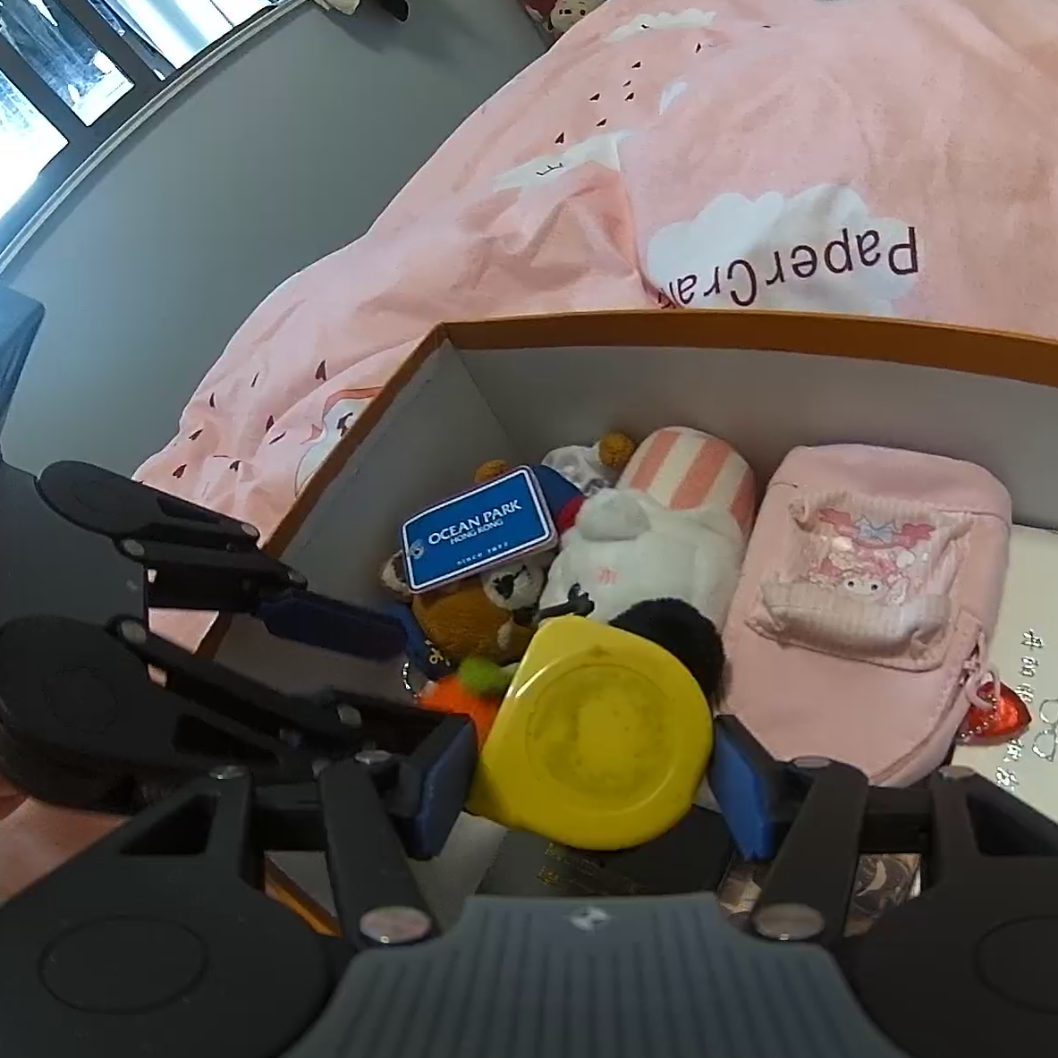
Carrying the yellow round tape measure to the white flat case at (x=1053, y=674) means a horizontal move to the right in the frame.
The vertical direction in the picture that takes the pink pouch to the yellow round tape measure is down.
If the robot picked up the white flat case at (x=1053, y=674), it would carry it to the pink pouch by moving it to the left in the frame.
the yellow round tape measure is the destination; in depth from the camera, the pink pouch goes closer
